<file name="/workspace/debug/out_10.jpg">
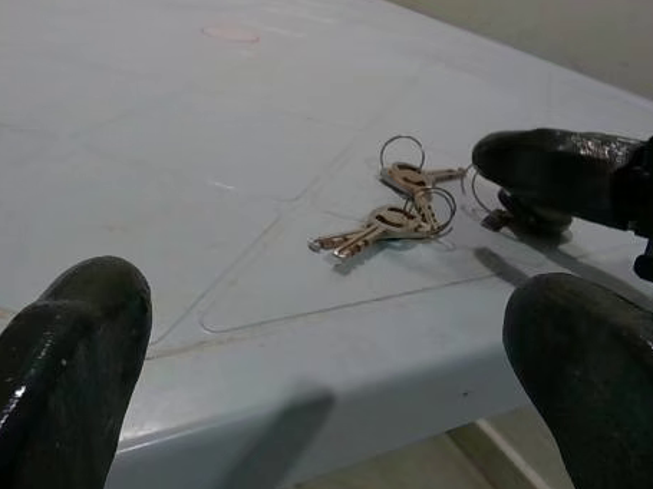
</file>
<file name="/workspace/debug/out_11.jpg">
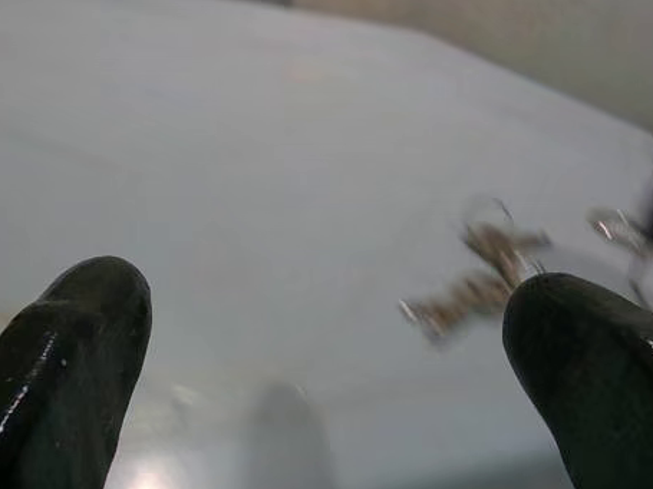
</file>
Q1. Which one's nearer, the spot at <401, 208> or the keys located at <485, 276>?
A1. The keys located at <485, 276>

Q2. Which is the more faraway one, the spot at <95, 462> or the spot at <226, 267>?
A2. The spot at <226, 267>

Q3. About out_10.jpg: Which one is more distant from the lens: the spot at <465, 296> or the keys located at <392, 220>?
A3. The keys located at <392, 220>

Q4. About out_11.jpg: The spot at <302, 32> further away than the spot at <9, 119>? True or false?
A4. True

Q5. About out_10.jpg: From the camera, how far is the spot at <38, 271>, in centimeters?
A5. About 17.7 centimetres

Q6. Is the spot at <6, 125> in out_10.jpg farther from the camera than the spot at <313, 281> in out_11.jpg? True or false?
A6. True

